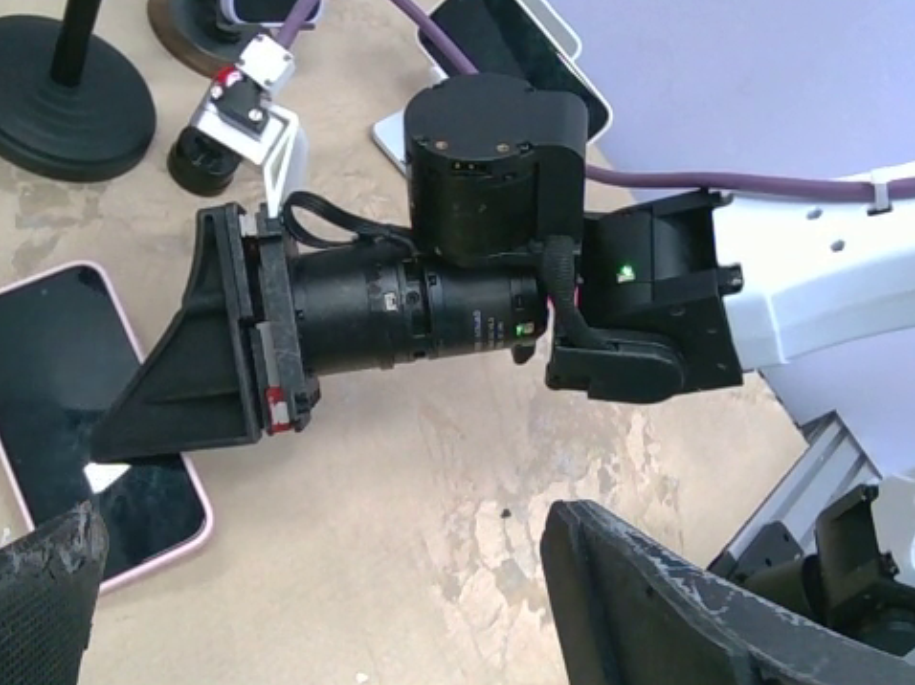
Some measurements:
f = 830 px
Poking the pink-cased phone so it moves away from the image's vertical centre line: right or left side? Right
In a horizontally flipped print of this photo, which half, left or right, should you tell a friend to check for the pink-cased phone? Right
